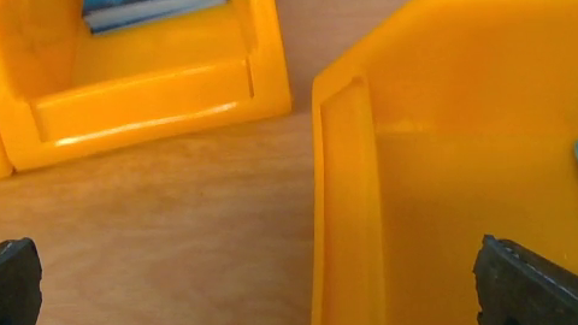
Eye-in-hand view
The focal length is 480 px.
Taken left-right from the claw, the yellow bin located at (450, 119) is located 8.2 cm to the right.
The remaining forward travel before the fingers are even with the yellow bin located at (450, 119) is 10.5 cm.
